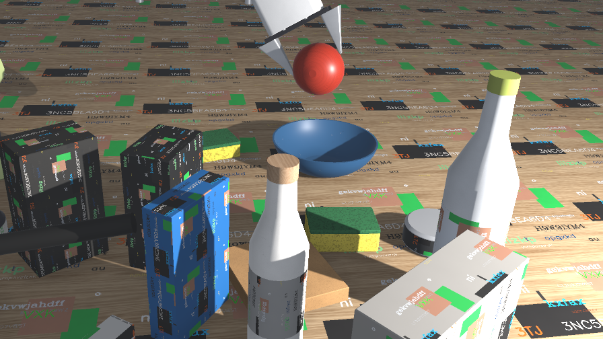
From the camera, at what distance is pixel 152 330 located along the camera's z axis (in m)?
0.672

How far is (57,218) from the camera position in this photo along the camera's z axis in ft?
2.445

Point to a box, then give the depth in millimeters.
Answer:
(187,254), 631 millimeters

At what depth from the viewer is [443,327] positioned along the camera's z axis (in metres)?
0.425

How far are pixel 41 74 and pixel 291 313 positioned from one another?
3.457 ft

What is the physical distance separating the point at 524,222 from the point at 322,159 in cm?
35.4

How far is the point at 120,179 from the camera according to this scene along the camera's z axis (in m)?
0.992

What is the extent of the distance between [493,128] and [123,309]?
463 millimetres

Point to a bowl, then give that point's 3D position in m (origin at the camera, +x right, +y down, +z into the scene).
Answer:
(326, 146), at (0.045, -0.043, 1.123)

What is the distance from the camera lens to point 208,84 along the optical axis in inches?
55.88

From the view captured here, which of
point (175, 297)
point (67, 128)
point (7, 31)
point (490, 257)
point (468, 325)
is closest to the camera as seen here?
point (468, 325)

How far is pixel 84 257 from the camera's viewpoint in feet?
2.603

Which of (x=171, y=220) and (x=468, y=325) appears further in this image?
(x=171, y=220)

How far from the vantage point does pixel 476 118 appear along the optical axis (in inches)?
52.05

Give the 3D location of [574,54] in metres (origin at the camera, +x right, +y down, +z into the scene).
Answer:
(0.820, -0.347, 1.838)

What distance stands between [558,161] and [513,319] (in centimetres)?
51.2

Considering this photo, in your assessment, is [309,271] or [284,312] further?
[309,271]

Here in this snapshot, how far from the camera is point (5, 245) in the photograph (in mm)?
621

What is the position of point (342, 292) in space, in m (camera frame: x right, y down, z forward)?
(0.049, 0.150, 0.743)

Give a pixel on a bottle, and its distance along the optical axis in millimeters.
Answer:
(278, 257), 584 millimeters
